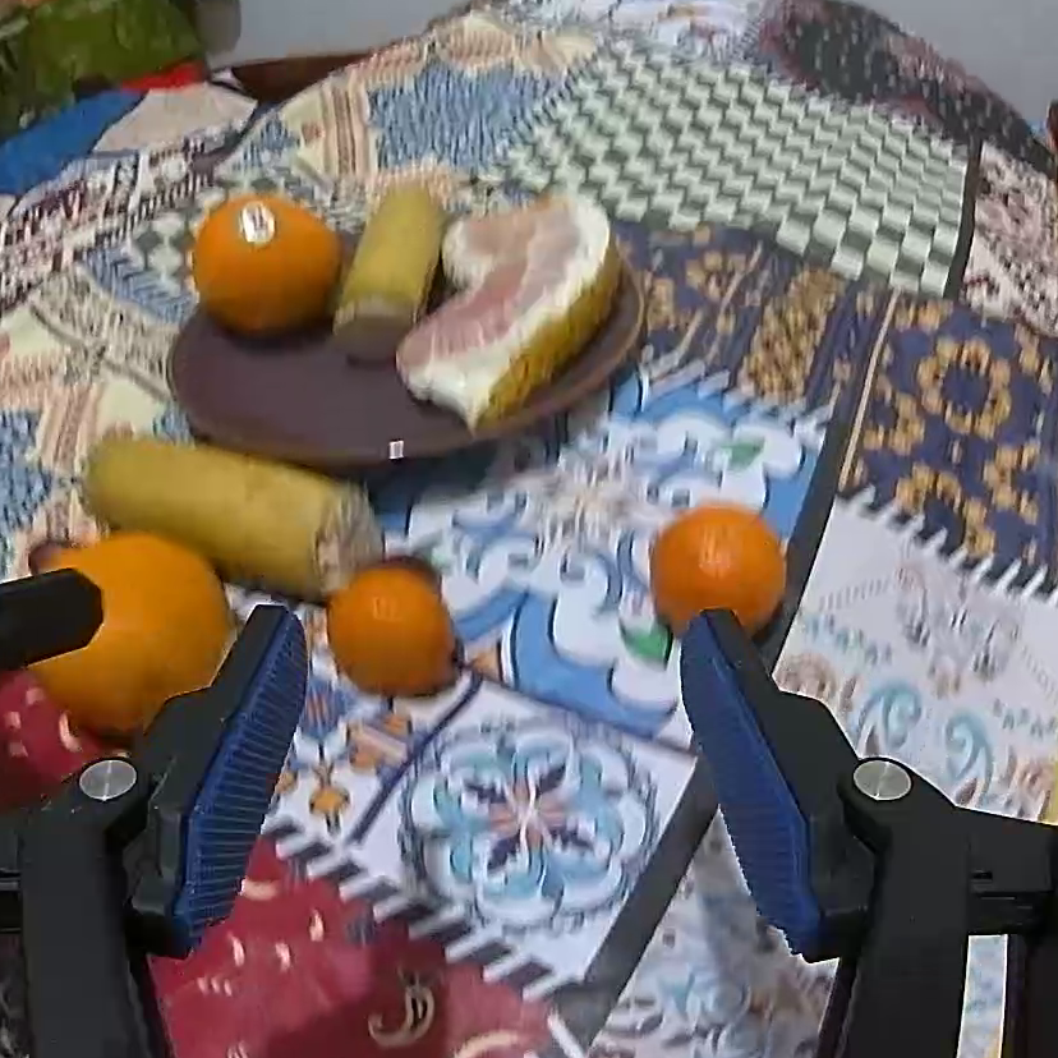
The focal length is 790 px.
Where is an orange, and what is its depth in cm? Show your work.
Position in the image: (266, 258)
Endpoints: (267, 194), (267, 334)
Size in the image = 334 - 194 = 140 px
Physical size ~ 5.8 cm
Depth = focal length * physical size / size in the image = 790 * 5.8 / 140 = 32.7 cm
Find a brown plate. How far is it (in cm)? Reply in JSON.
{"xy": [294, 398], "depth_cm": 30.1}
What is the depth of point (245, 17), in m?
1.566
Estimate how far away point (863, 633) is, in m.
0.201
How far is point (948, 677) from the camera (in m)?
0.194
